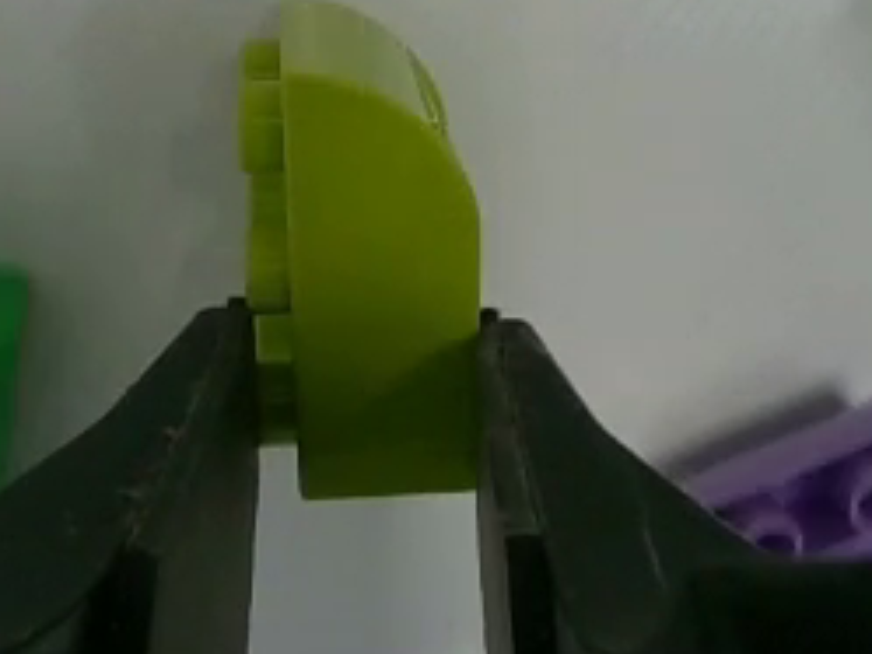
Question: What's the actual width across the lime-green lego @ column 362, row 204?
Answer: Best guess: 0.024 m.

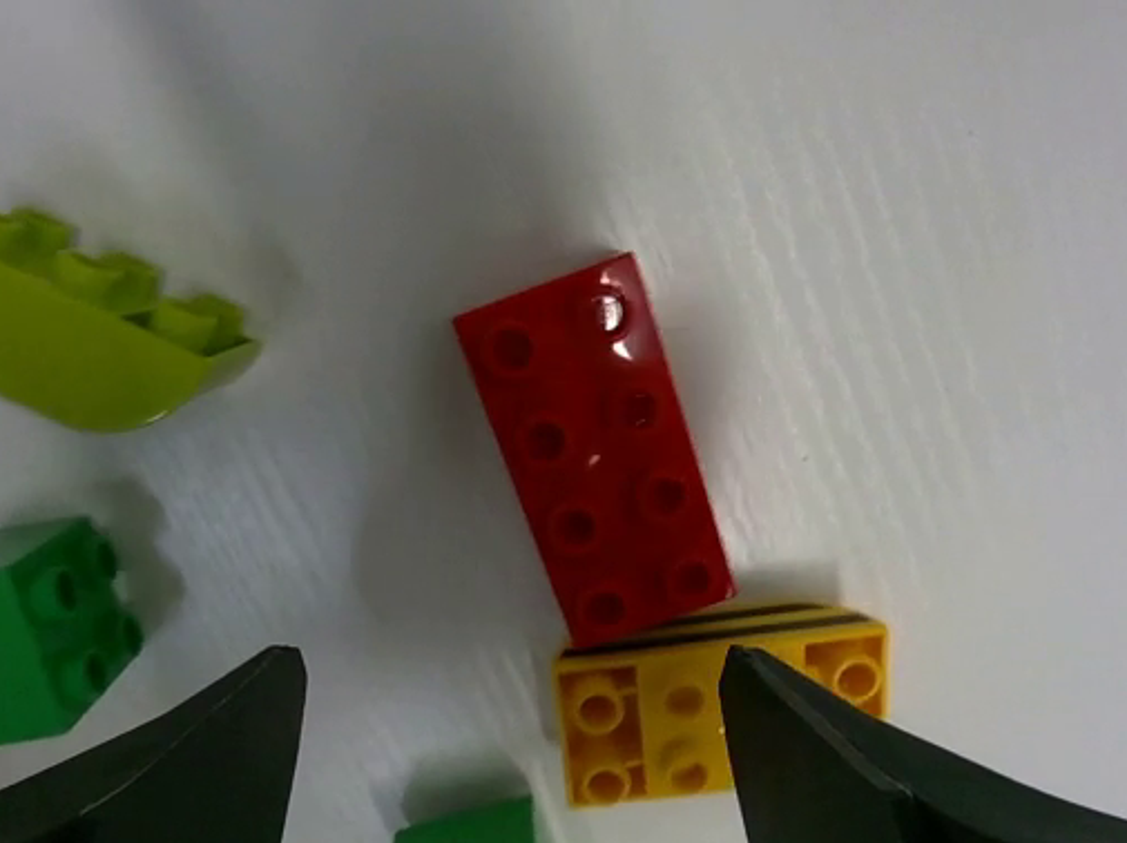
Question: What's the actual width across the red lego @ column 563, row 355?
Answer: Best guess: 0.030 m.

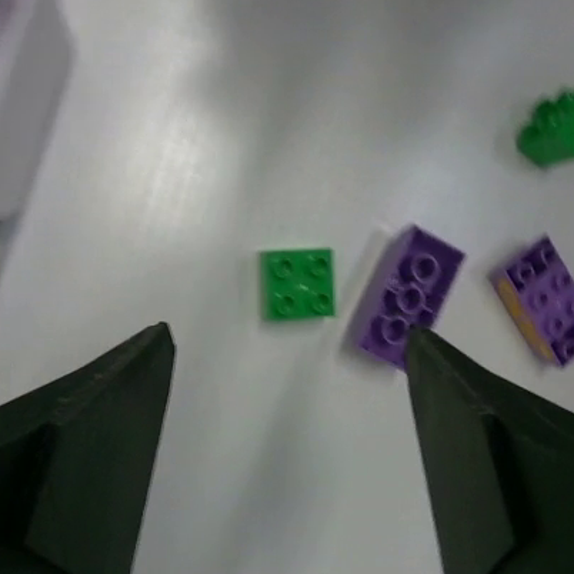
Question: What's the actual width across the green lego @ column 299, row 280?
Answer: Best guess: 0.032 m.

